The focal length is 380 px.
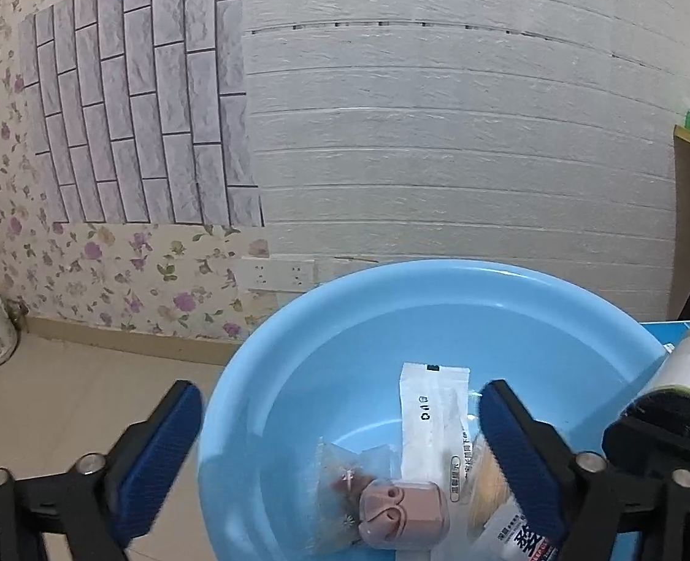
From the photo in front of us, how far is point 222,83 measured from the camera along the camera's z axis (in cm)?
62.0

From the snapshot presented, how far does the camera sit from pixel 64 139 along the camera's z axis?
0.70m

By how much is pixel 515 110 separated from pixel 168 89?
67.4 centimetres

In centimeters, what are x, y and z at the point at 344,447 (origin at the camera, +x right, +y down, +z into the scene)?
(0.0, 11.1, 23.4)

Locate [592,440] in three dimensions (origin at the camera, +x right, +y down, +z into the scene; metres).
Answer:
(0.162, 0.104, 0.192)

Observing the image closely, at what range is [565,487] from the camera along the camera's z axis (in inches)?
2.43

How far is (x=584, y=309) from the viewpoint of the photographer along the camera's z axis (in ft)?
0.70

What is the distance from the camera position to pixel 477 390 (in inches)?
10.54

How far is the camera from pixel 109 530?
1.94 inches

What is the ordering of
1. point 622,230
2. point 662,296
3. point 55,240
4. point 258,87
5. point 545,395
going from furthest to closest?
point 55,240
point 662,296
point 622,230
point 258,87
point 545,395

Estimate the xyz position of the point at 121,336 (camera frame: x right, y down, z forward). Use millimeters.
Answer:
(-716, 178, 1048)

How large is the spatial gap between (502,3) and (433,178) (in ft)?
1.21

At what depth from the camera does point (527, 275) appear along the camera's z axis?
0.24 meters

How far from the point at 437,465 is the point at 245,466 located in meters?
0.12

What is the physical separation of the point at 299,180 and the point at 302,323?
0.56 m

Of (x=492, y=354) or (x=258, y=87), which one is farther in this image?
(x=258, y=87)

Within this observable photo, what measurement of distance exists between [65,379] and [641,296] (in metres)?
1.76

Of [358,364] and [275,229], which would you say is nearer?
[358,364]

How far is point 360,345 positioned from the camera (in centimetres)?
24.5

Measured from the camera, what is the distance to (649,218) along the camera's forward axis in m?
0.66

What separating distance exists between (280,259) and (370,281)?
607 mm

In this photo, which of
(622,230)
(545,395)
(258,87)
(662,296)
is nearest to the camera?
(545,395)

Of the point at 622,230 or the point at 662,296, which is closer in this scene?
the point at 622,230
